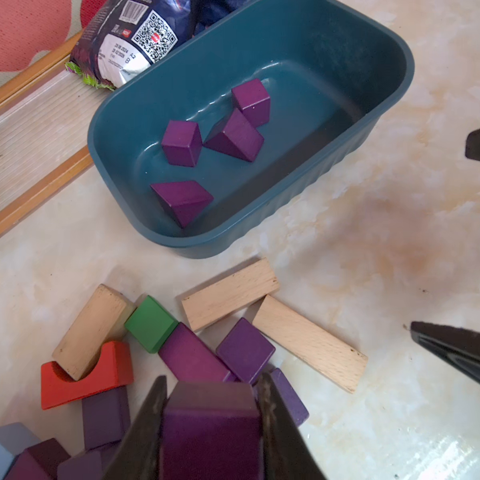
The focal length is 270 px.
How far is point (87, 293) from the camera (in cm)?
24.2
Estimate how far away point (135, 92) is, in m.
0.239
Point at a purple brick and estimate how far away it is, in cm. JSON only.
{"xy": [212, 424], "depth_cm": 7.3}
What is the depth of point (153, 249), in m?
0.247
